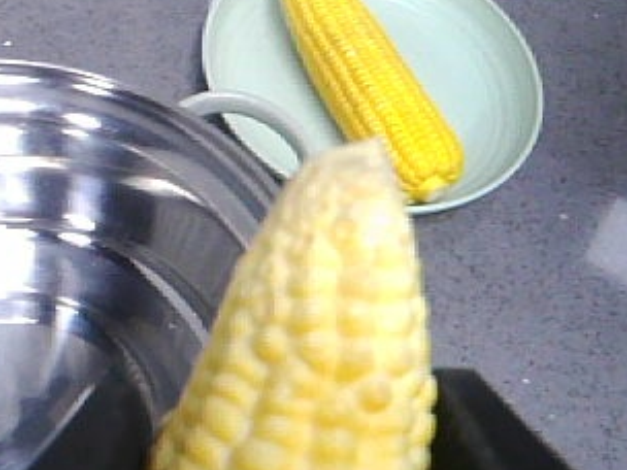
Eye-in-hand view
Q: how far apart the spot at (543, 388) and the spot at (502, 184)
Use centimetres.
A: Somewhere around 12.4cm.
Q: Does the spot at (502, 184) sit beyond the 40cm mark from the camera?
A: yes
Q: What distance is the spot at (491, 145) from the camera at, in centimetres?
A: It's roughly 58.2cm from the lens.
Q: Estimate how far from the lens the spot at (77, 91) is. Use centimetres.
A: 39.6cm, roughly.
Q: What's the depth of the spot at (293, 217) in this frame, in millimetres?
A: About 109mm.
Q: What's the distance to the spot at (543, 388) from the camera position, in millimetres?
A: That's 521mm.
